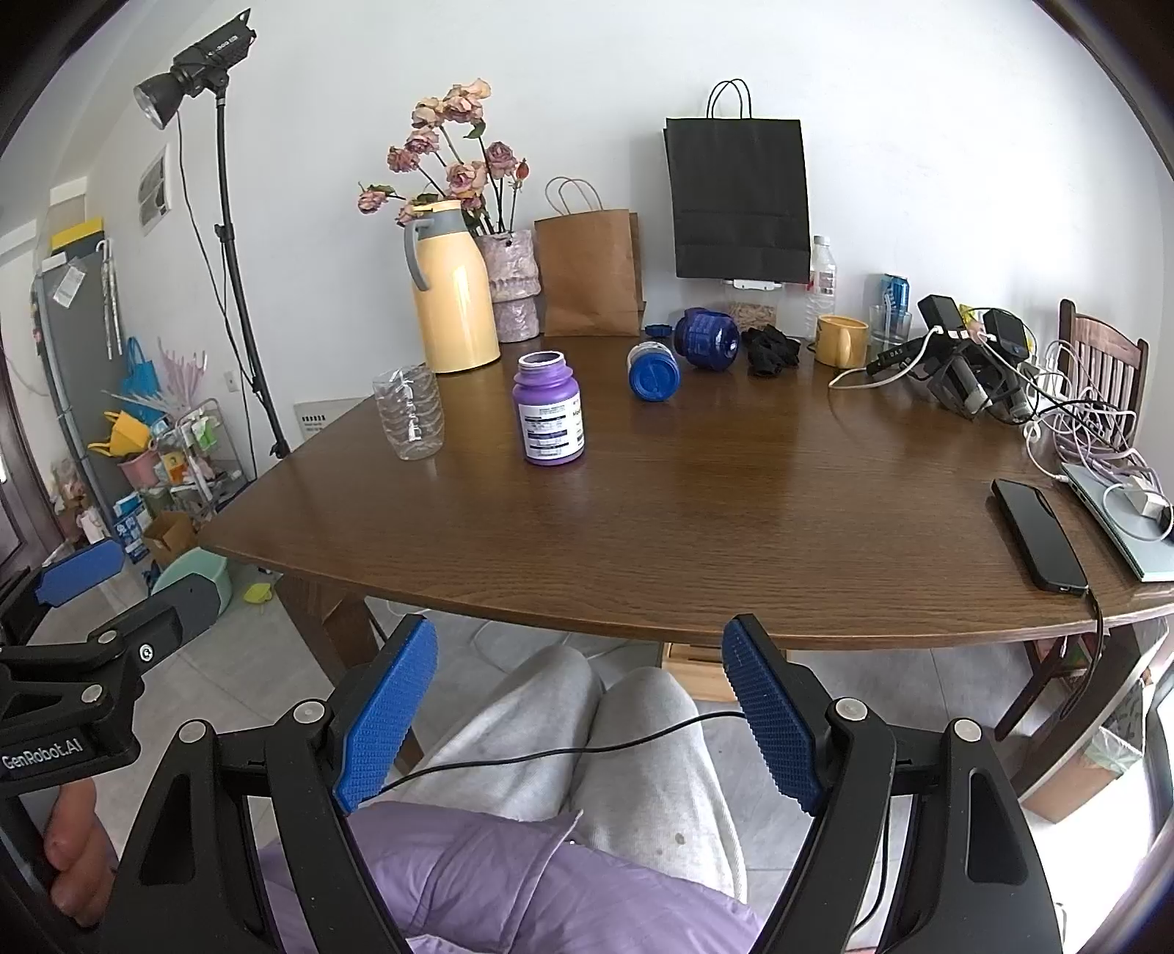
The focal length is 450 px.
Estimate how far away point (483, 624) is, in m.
1.201
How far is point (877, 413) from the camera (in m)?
0.484
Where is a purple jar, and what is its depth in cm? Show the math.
Location: (548, 409)
Edge pixels: (517, 414), (580, 402)
Size in the image = sqrt((580 - 517)^2 + (414 - 402)^2) = 64 px
Real size ≈ 5.8 cm
Distance from the camera = focal length * real size / size in the image = 450 * 5.8 / 64 = 40.8 cm
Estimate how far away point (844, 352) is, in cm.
60.2
